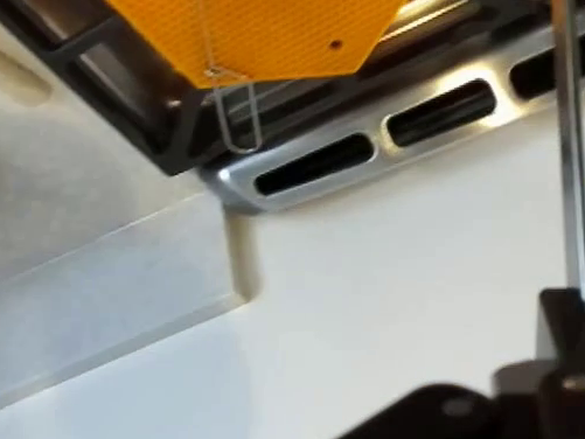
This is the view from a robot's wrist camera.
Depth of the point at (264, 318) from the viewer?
61.8cm
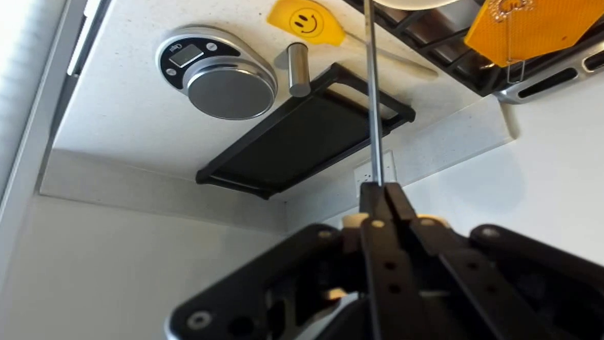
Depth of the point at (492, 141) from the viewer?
70.8cm
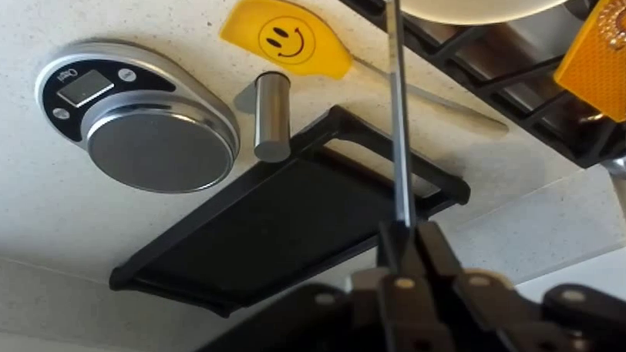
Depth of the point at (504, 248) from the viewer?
72.6cm
